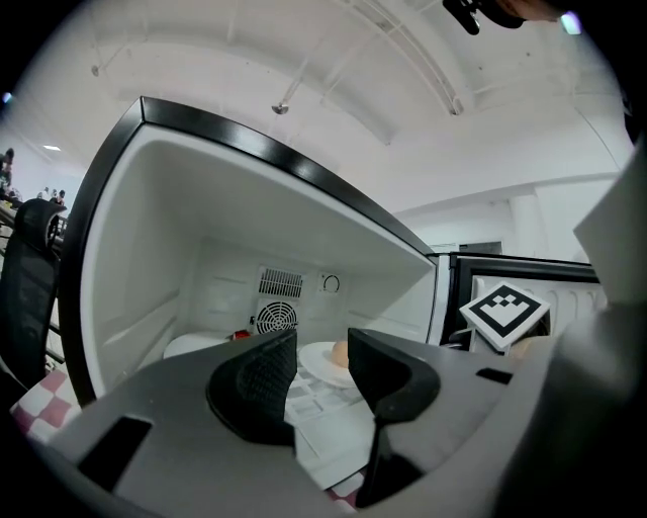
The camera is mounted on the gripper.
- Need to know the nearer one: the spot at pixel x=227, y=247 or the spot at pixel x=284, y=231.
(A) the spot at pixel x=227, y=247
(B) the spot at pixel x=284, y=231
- (B)
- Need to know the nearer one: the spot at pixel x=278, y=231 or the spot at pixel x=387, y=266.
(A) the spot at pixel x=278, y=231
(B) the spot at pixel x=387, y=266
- (A)
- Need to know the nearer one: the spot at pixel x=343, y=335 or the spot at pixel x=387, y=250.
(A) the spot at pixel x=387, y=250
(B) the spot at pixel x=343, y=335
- (A)
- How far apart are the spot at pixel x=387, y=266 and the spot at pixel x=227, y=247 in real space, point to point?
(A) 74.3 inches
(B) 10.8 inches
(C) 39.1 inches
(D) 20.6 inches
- (B)
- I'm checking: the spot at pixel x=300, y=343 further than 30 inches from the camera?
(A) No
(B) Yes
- (A)
